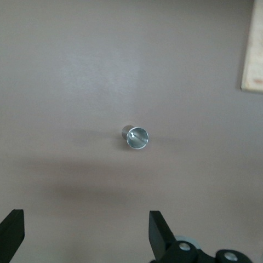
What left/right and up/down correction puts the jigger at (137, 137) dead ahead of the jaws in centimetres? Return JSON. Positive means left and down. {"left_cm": -9.2, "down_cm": -2.7}
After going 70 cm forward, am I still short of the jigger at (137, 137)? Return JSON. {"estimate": false}
